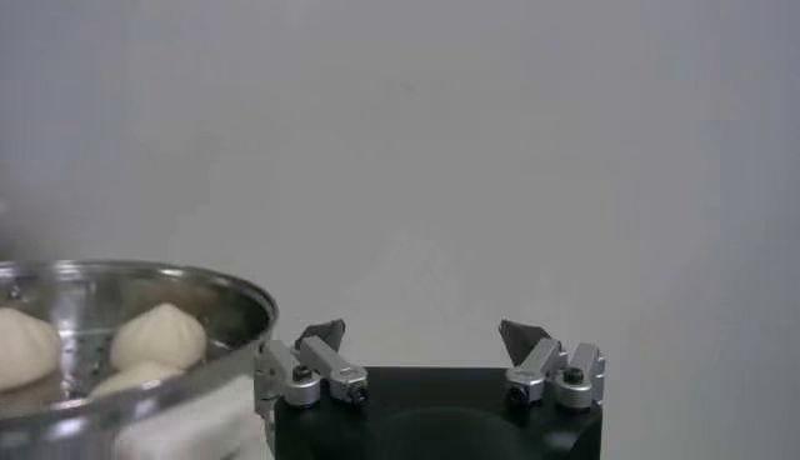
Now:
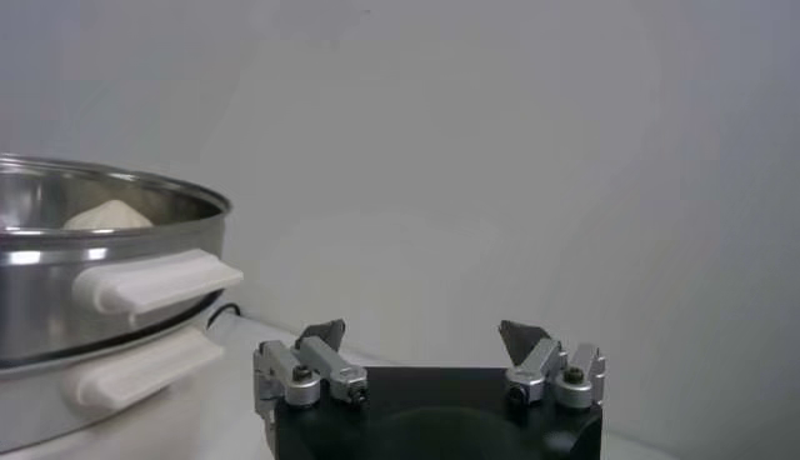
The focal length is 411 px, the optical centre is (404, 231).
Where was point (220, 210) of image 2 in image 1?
[267, 316]
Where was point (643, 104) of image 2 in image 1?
[727, 162]
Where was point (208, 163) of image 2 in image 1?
[256, 239]
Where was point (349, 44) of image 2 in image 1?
[392, 116]
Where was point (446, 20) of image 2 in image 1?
[492, 85]
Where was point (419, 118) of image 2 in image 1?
[469, 187]
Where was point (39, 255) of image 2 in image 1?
[74, 427]
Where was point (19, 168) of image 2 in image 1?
[77, 273]
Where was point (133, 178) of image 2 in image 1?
[182, 273]
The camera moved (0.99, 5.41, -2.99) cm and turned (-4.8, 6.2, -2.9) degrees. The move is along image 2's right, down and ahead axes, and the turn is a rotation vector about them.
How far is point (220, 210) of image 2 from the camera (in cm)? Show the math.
In image 1: (267, 316)
Lens distortion: small
Corrected for the turn = (267, 316) rotated by (4.8, -6.2, 2.9) degrees = (214, 275)
Disparity in y = 275 − 210 = 65 px
Pixels from centre = 275 − 231 = 44 px
Depth = (focal length × move down − pixels from centre × move ahead) / disparity = (411 × 5.41 − 44 × (-2.99)) / 65 = (2223.51 − (-131.56)) / 65 = 2355.07 / 65 = 36.2 cm
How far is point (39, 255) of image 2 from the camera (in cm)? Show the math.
In image 1: (74, 427)
Lens distortion: small
Corrected for the turn = (74, 427) rotated by (4.8, -6.2, 2.9) degrees = (-2, 385)
Disparity in y = 385 − 255 = 130 px
Pixels from centre = 385 − 231 = 154 px
Depth = (focal length × move down − pixels from centre × move ahead) / disparity = (411 × 5.41 − 154 × (-2.99)) / 130 = (2223.51 − (-460.46)) / 130 = 2683.97 / 130 = 20.6 cm
